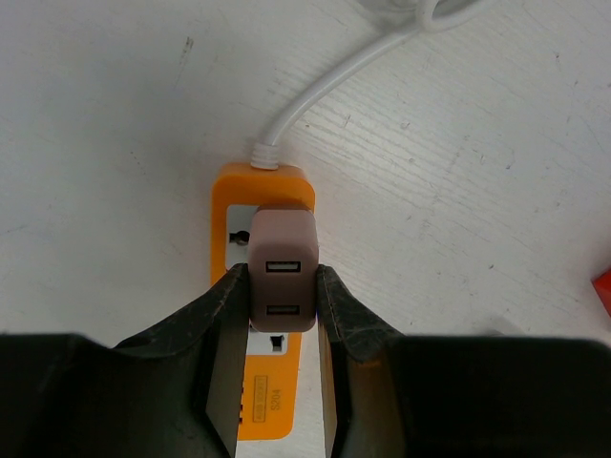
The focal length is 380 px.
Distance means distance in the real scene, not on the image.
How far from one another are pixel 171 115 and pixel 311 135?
0.072m

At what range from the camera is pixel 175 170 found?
196mm

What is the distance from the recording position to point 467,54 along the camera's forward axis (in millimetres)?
192

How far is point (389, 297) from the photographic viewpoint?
0.235 meters

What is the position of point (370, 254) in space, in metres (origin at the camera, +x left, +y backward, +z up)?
(-0.043, -0.224, -0.013)

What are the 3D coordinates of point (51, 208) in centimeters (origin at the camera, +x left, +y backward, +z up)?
(13.1, -19.7, 1.3)

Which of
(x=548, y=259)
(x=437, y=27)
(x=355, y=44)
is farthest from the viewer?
(x=548, y=259)

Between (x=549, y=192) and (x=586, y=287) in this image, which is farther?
(x=586, y=287)

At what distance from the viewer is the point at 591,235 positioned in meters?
0.235

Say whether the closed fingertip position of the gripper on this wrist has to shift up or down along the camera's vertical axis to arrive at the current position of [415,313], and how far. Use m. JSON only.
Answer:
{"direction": "down", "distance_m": 0.035}

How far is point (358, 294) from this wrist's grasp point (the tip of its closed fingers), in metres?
0.095

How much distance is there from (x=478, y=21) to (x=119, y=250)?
0.224 meters

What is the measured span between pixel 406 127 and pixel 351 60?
0.045 meters

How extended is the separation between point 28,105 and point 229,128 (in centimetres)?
9.7

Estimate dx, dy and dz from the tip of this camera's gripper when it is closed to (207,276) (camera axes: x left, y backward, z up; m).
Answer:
(0.047, -0.068, -0.009)

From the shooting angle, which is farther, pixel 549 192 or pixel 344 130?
pixel 549 192

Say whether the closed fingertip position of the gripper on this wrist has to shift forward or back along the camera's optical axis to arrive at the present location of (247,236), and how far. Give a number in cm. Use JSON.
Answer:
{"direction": "forward", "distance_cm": 2.9}

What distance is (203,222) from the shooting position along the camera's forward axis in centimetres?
20.7

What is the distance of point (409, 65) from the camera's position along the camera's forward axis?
19.1 cm

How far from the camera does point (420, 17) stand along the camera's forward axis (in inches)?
6.04

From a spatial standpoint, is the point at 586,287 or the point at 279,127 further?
the point at 586,287

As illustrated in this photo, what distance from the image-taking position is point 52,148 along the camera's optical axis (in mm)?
187

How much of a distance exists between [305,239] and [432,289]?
13.4cm

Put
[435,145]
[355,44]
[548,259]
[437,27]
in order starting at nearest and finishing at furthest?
[437,27], [355,44], [435,145], [548,259]

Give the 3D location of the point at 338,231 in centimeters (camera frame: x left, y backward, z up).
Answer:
(-2.3, -21.7, 0.1)

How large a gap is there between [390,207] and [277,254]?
0.338 ft

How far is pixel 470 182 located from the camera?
215mm
